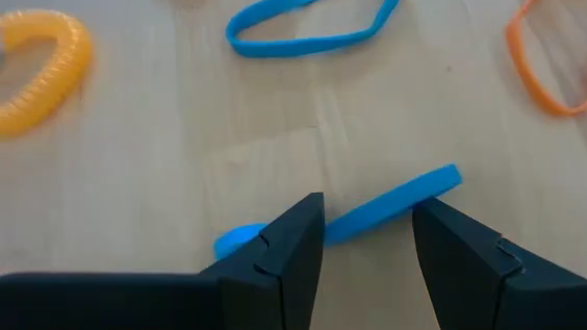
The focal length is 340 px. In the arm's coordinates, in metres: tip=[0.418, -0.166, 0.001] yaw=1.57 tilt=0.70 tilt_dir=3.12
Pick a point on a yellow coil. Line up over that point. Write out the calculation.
Yellow coil: at (31, 25)
Where the gripper would land: (367, 208)
Offset right in the image ≈ -0.126 m
Offset up in the image ≈ 0.069 m
Image right, in the arm's axes = (cos(yaw), sin(yaw)) = (cos(1.57), sin(1.57)) = (0.001, 1.000)
Image up, in the arm's axes = (-sin(yaw), cos(yaw)) = (-1.000, 0.001)
Move = offset right · image right + offset up · image up = -0.126 · (0.001, 1.000) + 0.069 · (-1.000, 0.001) = (-0.069, -0.126) m
Target = tip + move = (0.418, -0.166) + (-0.069, -0.126) = (0.349, -0.292) m
Length of the move = √((-0.069)² + (-0.126)²) = 0.144 m
Lined up before the move (within 0.02 m)? 0.144 ≥ 0.02, so no
